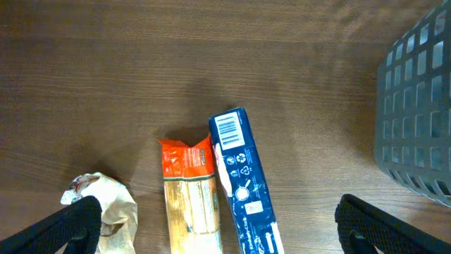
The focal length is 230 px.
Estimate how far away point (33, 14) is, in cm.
42.4
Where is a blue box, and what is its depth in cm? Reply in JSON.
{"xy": [240, 170], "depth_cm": 30.1}
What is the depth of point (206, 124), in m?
0.39
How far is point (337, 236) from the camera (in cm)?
35.8
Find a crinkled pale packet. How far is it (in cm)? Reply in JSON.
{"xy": [93, 184], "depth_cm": 32.6}
